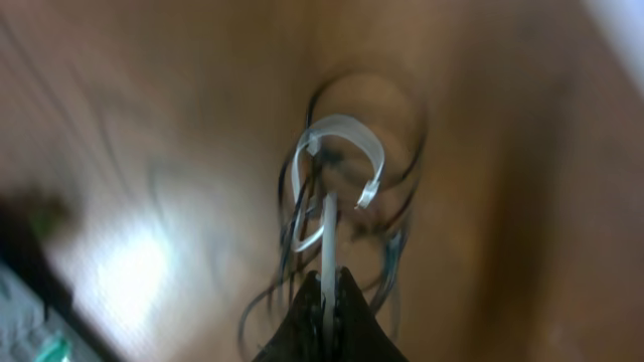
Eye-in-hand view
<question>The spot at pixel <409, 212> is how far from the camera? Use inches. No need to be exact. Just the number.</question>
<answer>16</answer>
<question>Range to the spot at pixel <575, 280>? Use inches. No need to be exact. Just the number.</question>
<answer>18</answer>
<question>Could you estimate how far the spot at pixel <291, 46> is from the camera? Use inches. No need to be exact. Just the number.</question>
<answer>15</answer>
